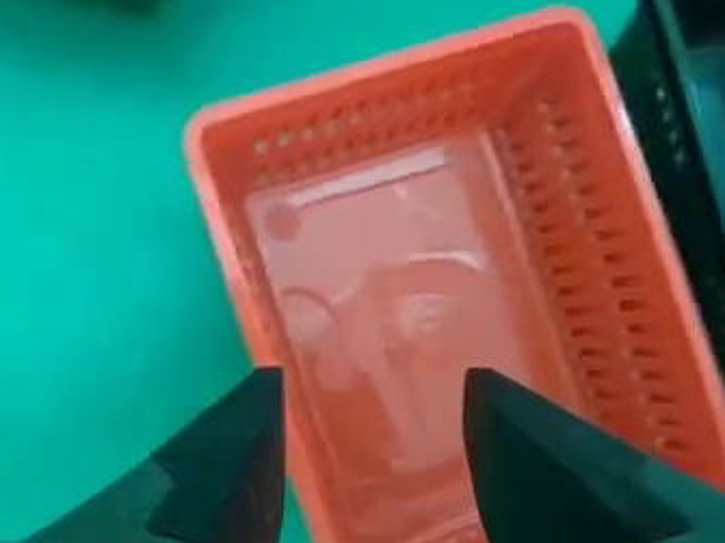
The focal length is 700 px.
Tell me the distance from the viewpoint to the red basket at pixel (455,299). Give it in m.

0.237 metres.

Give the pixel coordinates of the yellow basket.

Not in this picture.

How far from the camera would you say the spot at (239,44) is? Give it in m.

0.241 metres.

